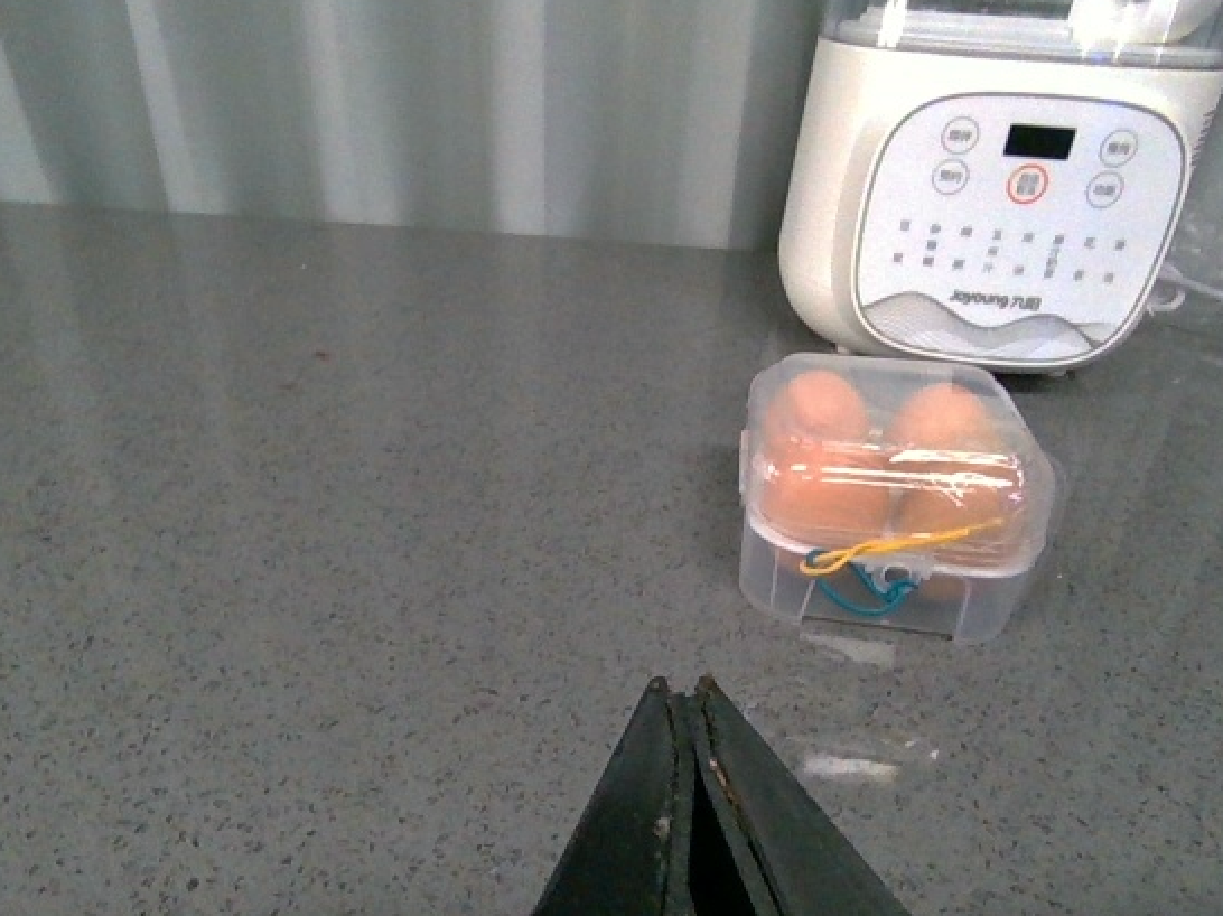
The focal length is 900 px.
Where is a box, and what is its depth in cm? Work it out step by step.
Position in the image: (894, 475)
Opposite edges: (739, 476), (1051, 514)
Span in the image = √((1051 − 739)² + (514 − 476)²) = 314 px
Actual span ≈ 10.3 cm
Depth = focal length × actual span / span in the image = 900 × 10.3 / 314 = 29.5 cm
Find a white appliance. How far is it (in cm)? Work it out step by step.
Position in the image: (1004, 133)
Opposite edges: (803, 129), (1187, 178)
Span in the image = √((1187 − 803)² + (178 − 129)²) = 387 px
Actual span ≈ 19.5 cm
Depth = focal length × actual span / span in the image = 900 × 19.5 / 387 = 45.3 cm
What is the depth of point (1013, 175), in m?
0.445
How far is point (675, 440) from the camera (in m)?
0.440
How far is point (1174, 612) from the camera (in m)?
0.339
